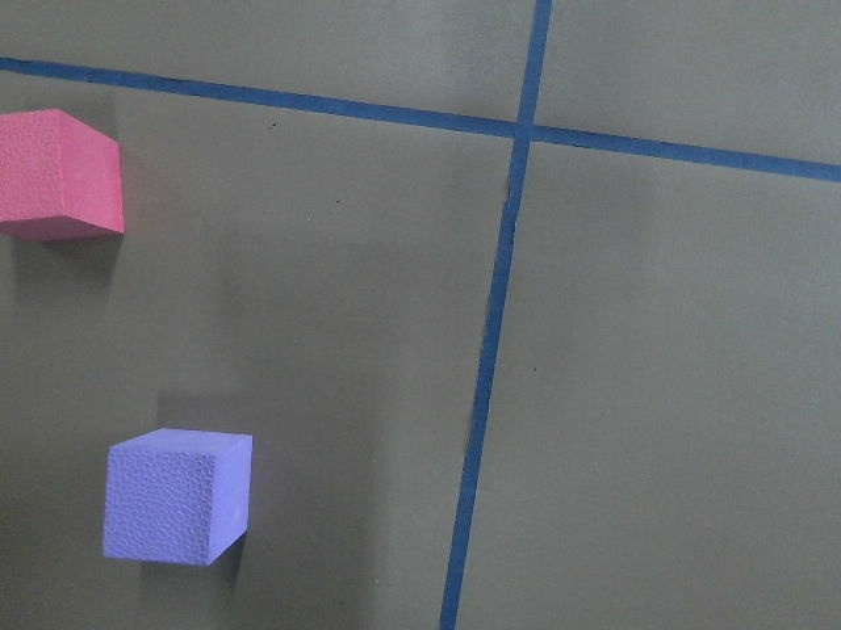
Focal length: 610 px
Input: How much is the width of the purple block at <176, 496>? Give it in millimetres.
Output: about 83 millimetres
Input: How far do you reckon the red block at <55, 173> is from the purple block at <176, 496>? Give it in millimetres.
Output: about 192 millimetres
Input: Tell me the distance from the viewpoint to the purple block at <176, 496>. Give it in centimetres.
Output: about 32.9 centimetres
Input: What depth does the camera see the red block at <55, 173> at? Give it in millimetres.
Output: about 340 millimetres
